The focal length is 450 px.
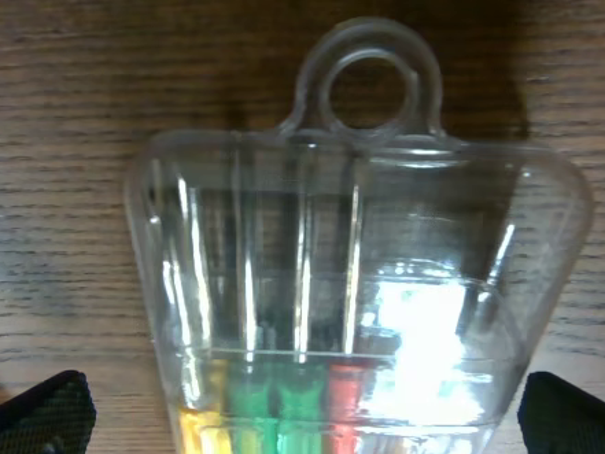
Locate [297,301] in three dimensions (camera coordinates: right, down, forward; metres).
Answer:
(-0.001, 0.016, 0.096)

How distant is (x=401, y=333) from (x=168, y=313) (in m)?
0.053

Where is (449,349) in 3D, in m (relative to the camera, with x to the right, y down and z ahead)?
(0.034, 0.029, 0.104)

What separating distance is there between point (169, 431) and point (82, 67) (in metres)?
0.102

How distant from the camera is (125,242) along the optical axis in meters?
0.093

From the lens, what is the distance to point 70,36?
0.072 m

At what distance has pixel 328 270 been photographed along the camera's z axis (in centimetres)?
9.3

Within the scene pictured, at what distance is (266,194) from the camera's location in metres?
0.085

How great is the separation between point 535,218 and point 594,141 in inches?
0.70

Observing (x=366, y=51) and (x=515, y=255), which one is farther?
(x=515, y=255)

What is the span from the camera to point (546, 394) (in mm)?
84

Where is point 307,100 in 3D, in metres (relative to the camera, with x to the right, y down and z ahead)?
(0.001, -0.022, 0.077)

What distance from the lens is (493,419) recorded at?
12.0cm

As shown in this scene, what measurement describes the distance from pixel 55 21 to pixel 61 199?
34 mm

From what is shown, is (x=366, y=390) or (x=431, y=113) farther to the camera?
(x=366, y=390)

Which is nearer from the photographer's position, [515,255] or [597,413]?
[597,413]

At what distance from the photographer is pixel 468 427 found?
118 mm

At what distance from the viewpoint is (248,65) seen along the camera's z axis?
7.4cm

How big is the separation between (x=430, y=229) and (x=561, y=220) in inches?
1.07

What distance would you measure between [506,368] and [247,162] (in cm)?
8.3

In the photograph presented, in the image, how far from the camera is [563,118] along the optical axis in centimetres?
7.9
